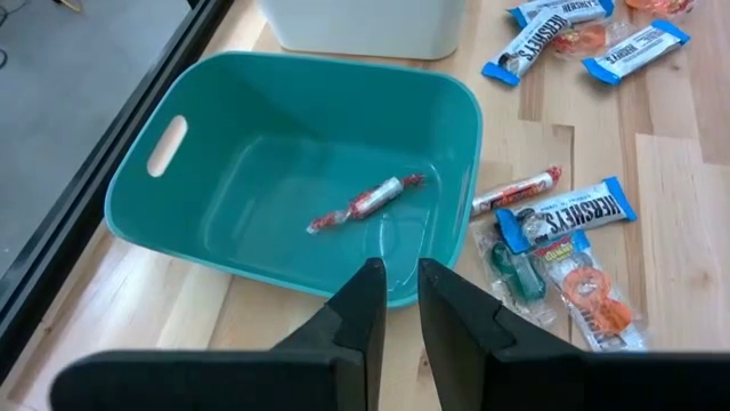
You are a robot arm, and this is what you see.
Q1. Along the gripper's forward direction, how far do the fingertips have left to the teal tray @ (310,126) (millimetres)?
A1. 200 millimeters

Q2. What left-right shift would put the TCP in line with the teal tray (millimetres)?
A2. Left: 56 millimeters

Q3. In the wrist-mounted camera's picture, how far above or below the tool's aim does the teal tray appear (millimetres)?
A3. Up: 17 millimeters

